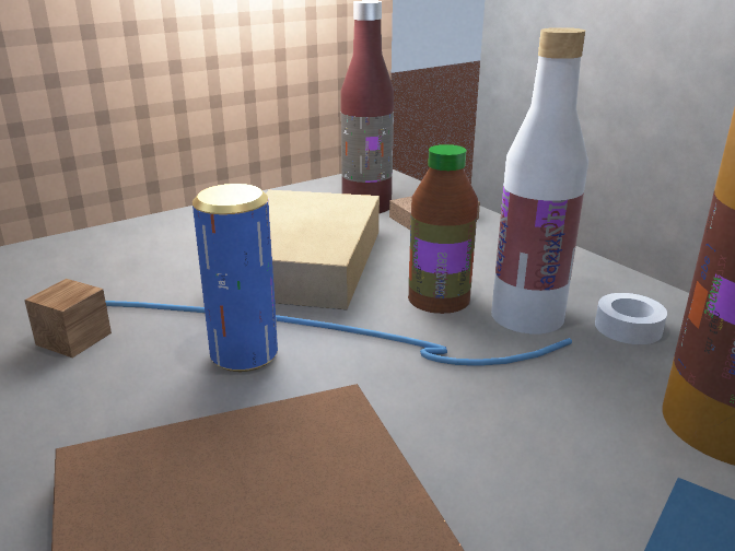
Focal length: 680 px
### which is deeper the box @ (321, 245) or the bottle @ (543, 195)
The box.

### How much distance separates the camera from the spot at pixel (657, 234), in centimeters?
86.5 centimeters.

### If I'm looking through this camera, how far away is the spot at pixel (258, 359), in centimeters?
50.7 centimeters.

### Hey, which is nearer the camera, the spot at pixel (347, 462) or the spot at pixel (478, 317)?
The spot at pixel (347, 462).

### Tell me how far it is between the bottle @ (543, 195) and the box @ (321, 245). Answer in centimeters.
20.3 centimeters.

